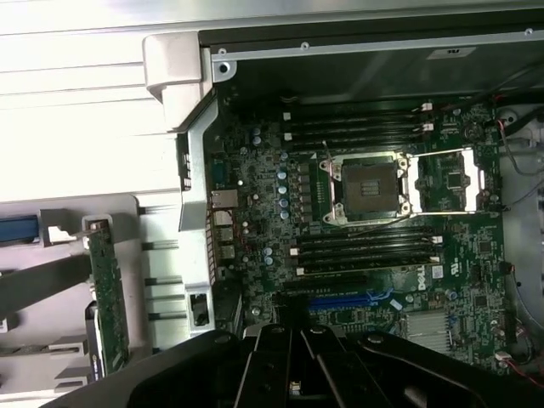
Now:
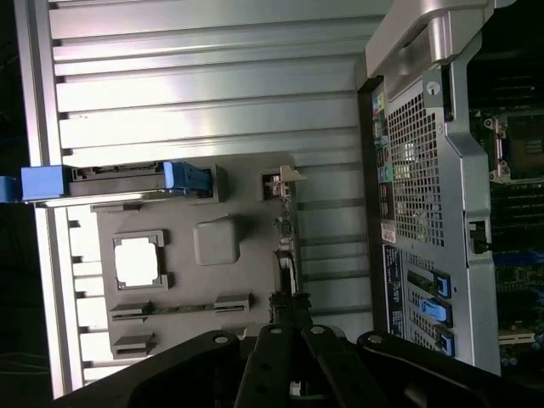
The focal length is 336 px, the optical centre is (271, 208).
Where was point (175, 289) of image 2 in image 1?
[19, 330]
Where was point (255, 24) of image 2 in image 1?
[98, 66]
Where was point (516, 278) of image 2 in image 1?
[355, 319]
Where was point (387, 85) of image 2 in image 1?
hidden
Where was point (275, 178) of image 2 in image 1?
[93, 225]
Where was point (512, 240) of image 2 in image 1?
[350, 282]
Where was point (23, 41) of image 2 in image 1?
out of view
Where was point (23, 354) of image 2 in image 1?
out of view
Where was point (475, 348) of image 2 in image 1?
out of view
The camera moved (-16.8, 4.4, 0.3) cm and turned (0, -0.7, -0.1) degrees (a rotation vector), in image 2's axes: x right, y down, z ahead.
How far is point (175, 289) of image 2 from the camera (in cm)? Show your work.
Match in image 1: (19, 330)
Lens distortion: small
With the camera's turn undone = (19, 330) rotated by (0, 0.7, 0.1) degrees = (25, 328)
Disparity in x = 25 − 175 = -150 px
Pixels from centre = 25 − 271 = -246 px
Depth = (focal length × move right − pixels from centre × move ahead) / disparity = (336 × (-16.8) − (-246) × 0.3) / (-150) = (-5644.8 − (-73.8)) / (-150) = -5571 / (-150) = 37.1 cm
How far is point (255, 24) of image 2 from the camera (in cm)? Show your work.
Match in image 1: (98, 66)
Lens distortion: small
With the camera's turn undone = (98, 66) rotated by (0, 0.7, 0.1) degrees = (103, 67)
Disparity in x = 103 − 255 = -152 px
Pixels from centre = 103 − 271 = -168 px
Depth = (focal length × move right − pixels from centre × move ahead) / disparity = (336 × (-16.8) − (-168) × 0.3) / (-152) = (-5644.8 − (-50.4)) / (-152) = -5594.4 / (-152) = 36.8 cm
